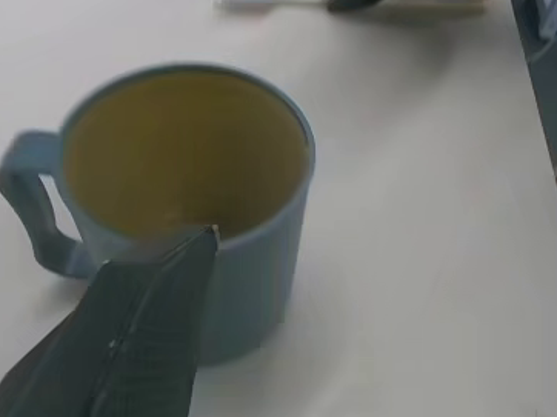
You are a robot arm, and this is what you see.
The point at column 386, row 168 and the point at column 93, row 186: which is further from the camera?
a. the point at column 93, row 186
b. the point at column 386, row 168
b
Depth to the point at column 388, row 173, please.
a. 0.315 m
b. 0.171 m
a
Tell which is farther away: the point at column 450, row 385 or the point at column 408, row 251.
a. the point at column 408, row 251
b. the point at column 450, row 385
a
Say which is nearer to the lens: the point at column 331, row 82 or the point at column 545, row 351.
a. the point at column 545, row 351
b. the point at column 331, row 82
a
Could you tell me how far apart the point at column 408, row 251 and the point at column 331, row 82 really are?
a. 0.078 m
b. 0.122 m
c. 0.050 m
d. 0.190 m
b
